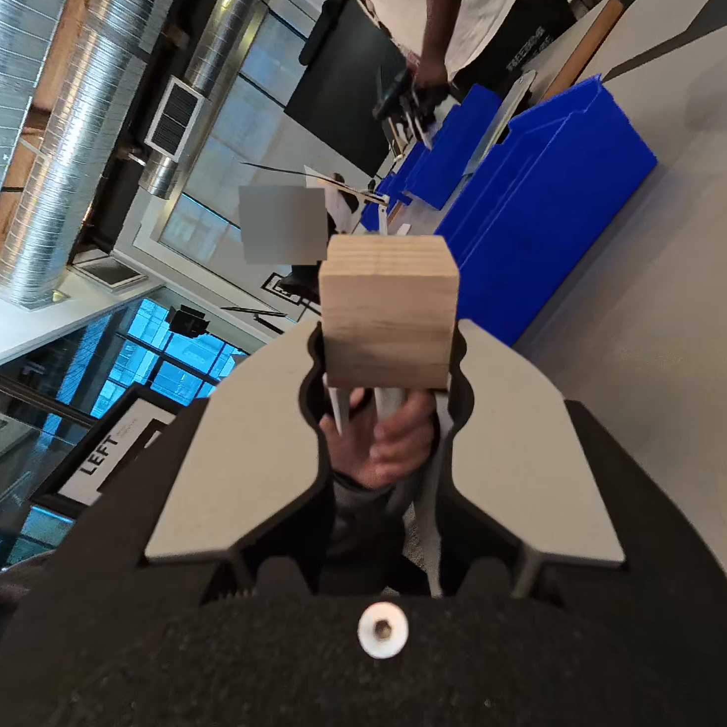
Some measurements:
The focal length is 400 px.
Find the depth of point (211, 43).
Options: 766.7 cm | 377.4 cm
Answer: 377.4 cm
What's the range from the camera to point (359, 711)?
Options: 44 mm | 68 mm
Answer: 44 mm
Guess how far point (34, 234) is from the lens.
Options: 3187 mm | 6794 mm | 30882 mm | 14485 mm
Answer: 3187 mm
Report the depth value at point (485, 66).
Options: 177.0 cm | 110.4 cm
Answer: 110.4 cm
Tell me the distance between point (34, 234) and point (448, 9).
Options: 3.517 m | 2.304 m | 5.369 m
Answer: 3.517 m
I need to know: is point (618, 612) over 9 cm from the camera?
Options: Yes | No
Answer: No
